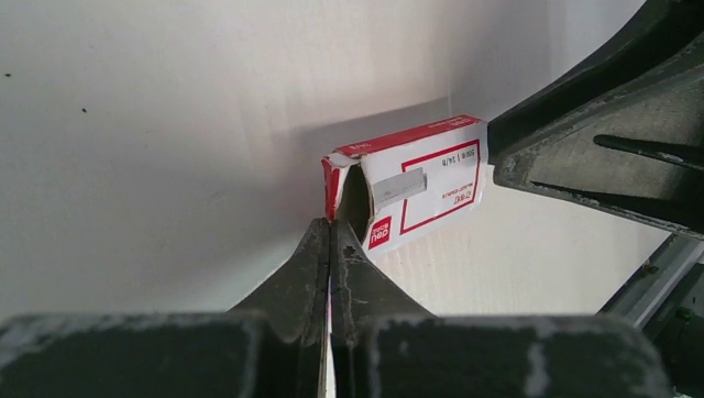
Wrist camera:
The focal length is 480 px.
point x=165, y=53 depth from viewpoint (cm) = 12
camera depth of point x=402, y=114 (cm) = 18
point x=469, y=221 distance from lens (cm) = 21
depth to point x=245, y=255 (cm) = 14
